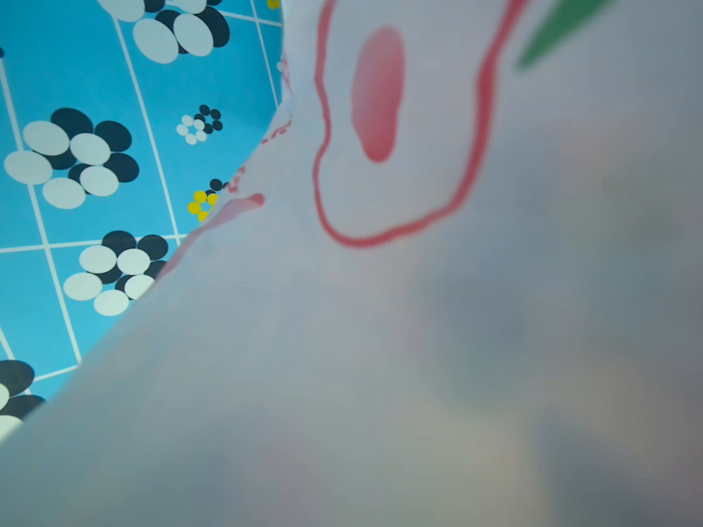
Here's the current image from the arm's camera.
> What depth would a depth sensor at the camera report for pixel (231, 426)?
About 0.077 metres.
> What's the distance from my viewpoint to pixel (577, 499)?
About 0.055 metres.
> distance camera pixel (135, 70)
About 0.390 metres.
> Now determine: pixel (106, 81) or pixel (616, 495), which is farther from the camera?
Pixel (106, 81).
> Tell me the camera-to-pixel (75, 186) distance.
About 0.385 metres.
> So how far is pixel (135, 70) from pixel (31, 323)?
About 0.311 metres.
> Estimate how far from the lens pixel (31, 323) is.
About 0.393 metres.
